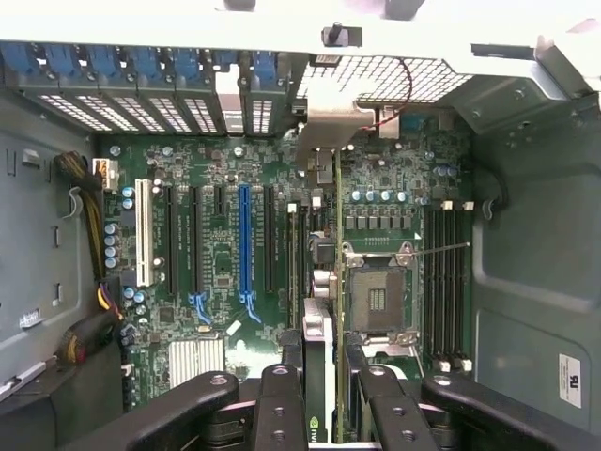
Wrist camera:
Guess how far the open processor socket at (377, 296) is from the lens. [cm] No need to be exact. Depth: 33 cm.
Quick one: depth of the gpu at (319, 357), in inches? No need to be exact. Roughly 5 in.
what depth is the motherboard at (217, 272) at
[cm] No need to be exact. Maybe 31 cm.
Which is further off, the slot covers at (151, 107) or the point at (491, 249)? The point at (491, 249) sits farther back.
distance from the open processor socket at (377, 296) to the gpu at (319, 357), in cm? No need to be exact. Close to 20 cm.
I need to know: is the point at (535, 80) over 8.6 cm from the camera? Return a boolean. True
